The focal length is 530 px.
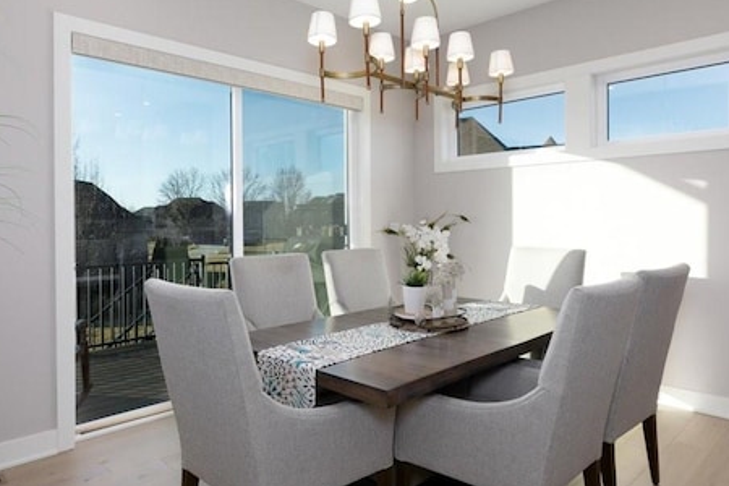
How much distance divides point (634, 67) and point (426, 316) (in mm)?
2435

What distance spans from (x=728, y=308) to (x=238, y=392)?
3065 millimetres

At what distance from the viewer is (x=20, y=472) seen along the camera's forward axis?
2.52 metres

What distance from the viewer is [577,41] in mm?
3786

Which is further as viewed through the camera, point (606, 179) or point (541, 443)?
point (606, 179)

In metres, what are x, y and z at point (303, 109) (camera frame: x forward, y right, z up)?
(4.07, -0.48, 1.04)

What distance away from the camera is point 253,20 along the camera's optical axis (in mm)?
3556

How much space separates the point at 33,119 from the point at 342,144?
233 centimetres

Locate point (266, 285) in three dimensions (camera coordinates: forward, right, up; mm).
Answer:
(2806, -523, -225)

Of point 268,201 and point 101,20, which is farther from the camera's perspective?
point 268,201

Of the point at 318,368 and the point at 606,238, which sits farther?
the point at 606,238

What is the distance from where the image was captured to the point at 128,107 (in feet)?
10.1

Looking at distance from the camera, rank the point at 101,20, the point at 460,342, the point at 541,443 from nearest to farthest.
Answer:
the point at 541,443, the point at 460,342, the point at 101,20

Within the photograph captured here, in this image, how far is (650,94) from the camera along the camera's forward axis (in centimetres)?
360

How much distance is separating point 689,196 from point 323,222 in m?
2.53

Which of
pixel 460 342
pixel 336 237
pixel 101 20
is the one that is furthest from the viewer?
pixel 336 237

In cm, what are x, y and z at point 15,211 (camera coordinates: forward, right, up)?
(259, -175, 16)

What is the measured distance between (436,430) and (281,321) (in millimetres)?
1227

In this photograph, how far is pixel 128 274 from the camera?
313 centimetres

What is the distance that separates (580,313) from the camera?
5.10ft

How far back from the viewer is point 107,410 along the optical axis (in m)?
3.12

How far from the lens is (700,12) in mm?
3268

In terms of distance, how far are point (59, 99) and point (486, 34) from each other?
10.4ft
